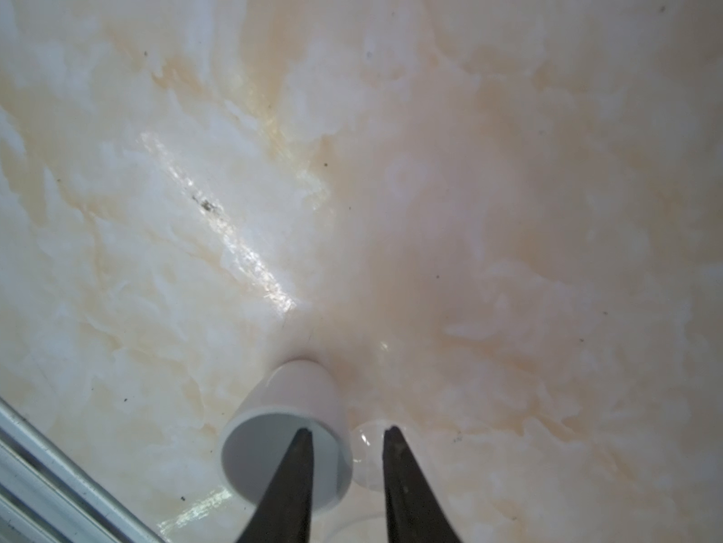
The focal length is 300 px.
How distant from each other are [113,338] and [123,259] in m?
0.035

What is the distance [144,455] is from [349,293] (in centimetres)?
13.0

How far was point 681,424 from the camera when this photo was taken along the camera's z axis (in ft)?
0.456

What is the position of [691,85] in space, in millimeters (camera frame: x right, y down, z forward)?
(105, -55, 103)

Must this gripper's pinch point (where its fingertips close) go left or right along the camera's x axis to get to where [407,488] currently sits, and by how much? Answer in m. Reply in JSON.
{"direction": "right", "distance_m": 0.017}

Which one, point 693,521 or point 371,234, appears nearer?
point 371,234

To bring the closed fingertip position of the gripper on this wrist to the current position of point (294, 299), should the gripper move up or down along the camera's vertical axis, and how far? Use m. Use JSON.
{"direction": "up", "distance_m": 0.040}

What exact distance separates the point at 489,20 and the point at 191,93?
3.90 inches

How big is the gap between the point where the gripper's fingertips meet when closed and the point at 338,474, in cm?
1.0

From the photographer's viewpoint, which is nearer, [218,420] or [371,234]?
[371,234]

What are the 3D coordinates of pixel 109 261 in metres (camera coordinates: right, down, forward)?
(-0.102, -0.004, 0.117)

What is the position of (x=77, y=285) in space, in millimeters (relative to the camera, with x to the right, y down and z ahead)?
(-118, 6, 120)

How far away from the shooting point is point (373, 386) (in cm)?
13.3

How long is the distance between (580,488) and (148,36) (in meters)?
0.247

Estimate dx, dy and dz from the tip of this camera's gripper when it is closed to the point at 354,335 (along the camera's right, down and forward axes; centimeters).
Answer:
(0.3, -2.6, 3.2)

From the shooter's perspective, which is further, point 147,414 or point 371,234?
point 147,414

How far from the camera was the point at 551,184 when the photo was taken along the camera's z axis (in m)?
0.111

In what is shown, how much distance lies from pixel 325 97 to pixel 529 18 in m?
0.067

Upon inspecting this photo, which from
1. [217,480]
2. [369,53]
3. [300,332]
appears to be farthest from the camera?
[217,480]

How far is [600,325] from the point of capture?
126 mm

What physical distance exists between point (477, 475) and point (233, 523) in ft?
0.418

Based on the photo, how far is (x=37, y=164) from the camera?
10.6cm

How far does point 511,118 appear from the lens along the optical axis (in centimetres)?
10.5

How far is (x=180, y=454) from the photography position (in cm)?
14.4

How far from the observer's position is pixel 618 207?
0.113 meters

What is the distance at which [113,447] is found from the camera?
0.143m

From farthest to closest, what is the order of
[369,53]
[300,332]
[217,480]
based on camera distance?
[217,480] > [300,332] > [369,53]
